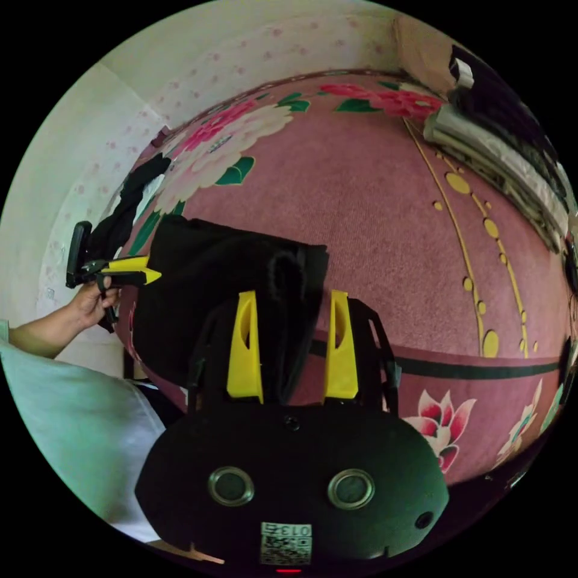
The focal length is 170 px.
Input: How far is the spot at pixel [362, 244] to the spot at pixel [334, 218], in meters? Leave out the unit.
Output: 0.065
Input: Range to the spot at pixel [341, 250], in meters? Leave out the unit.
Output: 0.240
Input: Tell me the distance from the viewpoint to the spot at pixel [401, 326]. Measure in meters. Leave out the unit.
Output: 0.189
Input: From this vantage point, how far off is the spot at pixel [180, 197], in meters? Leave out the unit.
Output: 0.465
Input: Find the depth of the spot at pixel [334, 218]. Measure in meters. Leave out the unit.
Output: 0.257
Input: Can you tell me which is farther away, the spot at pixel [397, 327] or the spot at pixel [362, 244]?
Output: spot at pixel [362, 244]
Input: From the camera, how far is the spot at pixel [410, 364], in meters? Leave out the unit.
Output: 0.172
